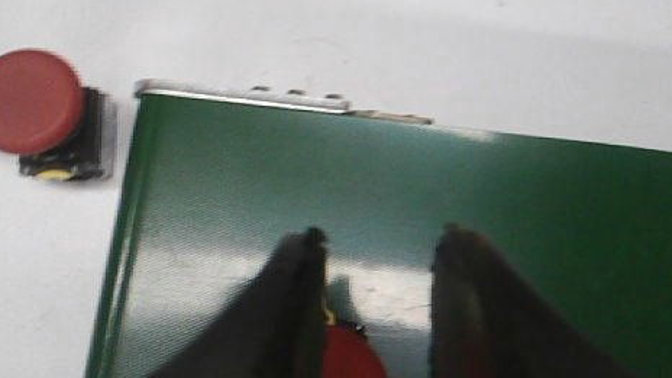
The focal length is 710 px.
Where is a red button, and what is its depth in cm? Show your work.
Pixel: (25, 96)
Edges: (2, 150), (50, 54)
Size in pixels = sqrt((50 - 2)**2 + (150 - 54)**2) = 107 px
Real size ~ 3.7 cm
Depth = focal length * real size / size in pixels = 710 * 3.7 / 107 = 24.6 cm
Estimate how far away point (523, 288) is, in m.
0.099
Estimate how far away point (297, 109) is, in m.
0.264
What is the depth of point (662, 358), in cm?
25.9
